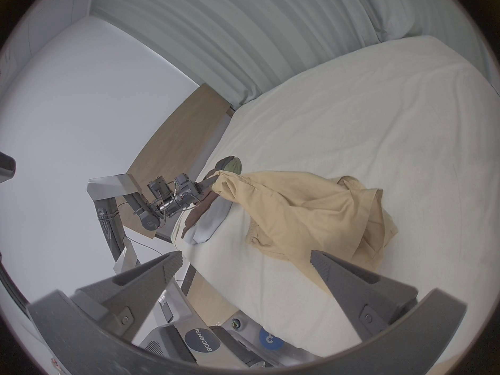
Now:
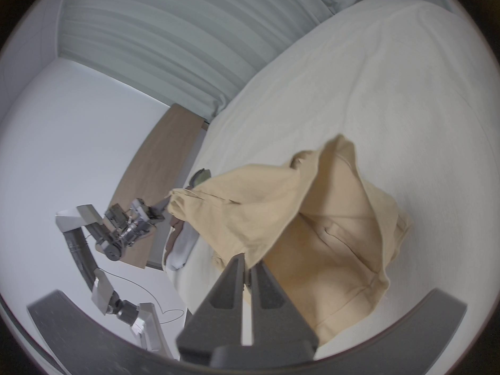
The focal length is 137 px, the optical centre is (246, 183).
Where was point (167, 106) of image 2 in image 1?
[197, 84]
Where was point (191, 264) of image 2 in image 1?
[217, 240]
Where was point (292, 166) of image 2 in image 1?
[338, 183]
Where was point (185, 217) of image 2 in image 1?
[235, 199]
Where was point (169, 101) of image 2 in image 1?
[199, 80]
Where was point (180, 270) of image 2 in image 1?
[200, 245]
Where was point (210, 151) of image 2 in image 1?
[239, 141]
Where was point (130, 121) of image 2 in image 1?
[158, 93]
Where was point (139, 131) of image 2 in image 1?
[165, 104]
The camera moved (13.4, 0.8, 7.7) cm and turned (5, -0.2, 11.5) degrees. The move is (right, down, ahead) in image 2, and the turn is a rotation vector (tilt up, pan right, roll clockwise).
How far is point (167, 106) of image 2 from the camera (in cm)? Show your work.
In image 1: (197, 84)
Lens distortion: too large to triangulate
Depth by eye ≈ 126.6 cm
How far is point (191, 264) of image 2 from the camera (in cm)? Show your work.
In image 1: (217, 240)
Lens distortion: too large to triangulate
Depth by eye ≈ 43.2 cm
